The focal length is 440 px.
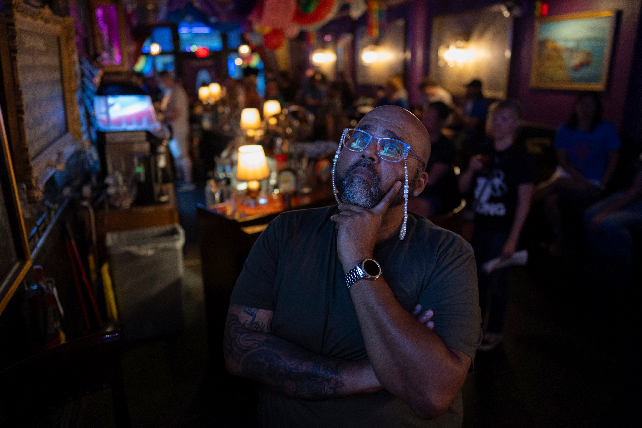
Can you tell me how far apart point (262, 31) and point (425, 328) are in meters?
7.87

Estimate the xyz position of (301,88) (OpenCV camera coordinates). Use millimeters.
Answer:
(-627, -3970, 13953)

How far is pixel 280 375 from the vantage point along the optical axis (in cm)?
122

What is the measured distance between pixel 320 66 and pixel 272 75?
4055mm

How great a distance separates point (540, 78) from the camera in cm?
589

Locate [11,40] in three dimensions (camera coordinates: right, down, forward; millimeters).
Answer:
(-1172, -654, 1664)

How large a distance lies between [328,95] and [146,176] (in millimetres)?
5140

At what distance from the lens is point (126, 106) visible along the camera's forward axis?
370 cm

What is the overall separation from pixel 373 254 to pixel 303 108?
18.1 ft

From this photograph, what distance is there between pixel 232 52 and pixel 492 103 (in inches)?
481

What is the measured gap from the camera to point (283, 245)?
1.33m

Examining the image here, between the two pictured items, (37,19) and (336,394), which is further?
(37,19)

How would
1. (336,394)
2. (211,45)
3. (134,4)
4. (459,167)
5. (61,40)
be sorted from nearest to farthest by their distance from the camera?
(336,394), (61,40), (459,167), (134,4), (211,45)

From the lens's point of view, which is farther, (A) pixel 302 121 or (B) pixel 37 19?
(A) pixel 302 121

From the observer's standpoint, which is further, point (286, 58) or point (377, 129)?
point (286, 58)

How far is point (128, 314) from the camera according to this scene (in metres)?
2.94

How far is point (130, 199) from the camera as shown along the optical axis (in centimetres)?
300

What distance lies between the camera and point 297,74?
16.9 m

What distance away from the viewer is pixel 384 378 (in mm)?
1090

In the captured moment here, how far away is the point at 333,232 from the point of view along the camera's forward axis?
1.35 m

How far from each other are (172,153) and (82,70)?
114 inches

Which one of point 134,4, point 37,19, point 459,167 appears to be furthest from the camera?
point 134,4

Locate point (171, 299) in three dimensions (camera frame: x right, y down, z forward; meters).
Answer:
(-1.03, 0.59, 3.03)
